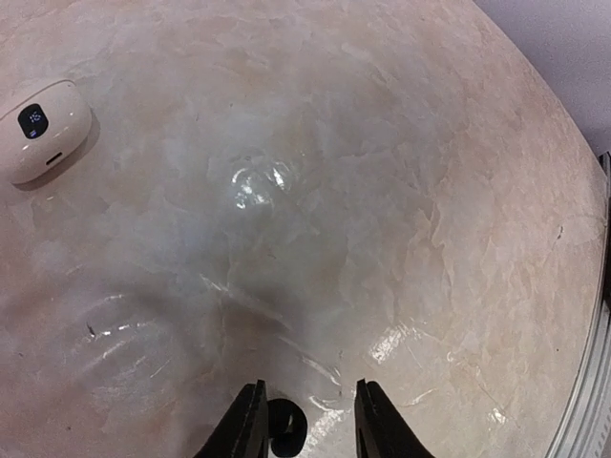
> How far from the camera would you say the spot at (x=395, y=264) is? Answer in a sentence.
From the lens, the spot at (x=395, y=264) is about 17.6 cm away.
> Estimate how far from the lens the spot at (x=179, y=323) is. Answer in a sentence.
In this image, the depth of the spot at (x=179, y=323) is roughly 13.0 cm.
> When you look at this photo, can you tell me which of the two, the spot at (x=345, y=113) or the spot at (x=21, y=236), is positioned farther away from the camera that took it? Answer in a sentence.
Between the spot at (x=345, y=113) and the spot at (x=21, y=236), the greater distance from the camera belongs to the spot at (x=345, y=113).
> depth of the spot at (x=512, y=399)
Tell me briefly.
The scene depth at the spot at (x=512, y=399) is 18.0 cm.
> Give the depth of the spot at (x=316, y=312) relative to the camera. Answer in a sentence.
Along the camera's viewing axis, the spot at (x=316, y=312) is 15.3 cm out.
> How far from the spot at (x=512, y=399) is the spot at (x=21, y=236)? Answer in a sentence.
The spot at (x=512, y=399) lies at a distance from the spot at (x=21, y=236) of about 29.8 cm.
